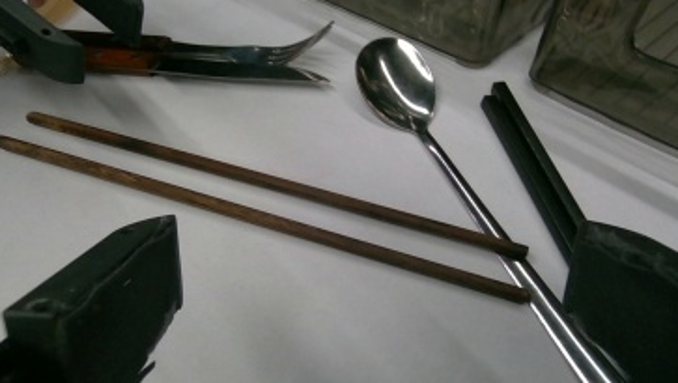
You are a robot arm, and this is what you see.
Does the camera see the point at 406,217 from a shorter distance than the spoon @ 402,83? Yes
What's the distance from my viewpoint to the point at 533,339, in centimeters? Approx. 12 centimeters
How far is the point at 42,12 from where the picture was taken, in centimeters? Approx. 28 centimeters
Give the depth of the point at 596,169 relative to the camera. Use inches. Approx. 6 inches
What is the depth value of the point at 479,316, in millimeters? Approx. 129 millimeters
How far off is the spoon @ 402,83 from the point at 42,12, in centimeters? Approx. 26 centimeters
